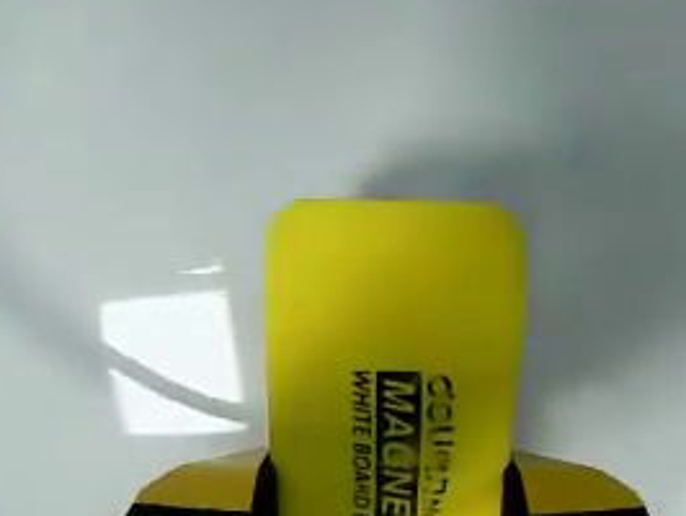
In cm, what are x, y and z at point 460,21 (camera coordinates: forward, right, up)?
(14.9, 3.4, 7.1)

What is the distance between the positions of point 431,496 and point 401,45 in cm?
12.2

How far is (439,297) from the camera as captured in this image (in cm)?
9.4

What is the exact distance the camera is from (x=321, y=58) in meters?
0.153

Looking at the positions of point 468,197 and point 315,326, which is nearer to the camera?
point 315,326

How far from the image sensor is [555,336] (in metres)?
0.155

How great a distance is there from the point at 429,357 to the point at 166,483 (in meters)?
0.052

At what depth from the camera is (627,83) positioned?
0.147 meters

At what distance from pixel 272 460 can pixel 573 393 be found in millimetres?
104

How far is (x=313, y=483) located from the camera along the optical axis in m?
0.094

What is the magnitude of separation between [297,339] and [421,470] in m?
0.033

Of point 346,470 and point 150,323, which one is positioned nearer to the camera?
point 346,470

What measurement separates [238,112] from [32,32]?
8.8 centimetres

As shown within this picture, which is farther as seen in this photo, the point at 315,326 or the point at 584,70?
the point at 584,70

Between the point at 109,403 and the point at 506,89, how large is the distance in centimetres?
16.1

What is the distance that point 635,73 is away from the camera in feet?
0.481

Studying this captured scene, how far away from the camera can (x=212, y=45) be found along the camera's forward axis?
6.08 inches

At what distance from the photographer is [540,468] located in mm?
91

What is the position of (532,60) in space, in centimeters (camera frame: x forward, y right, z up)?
(14.9, 5.6, 5.9)

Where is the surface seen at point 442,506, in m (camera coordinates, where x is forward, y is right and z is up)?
(0.093, 0.018, -0.047)

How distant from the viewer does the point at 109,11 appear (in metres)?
0.156
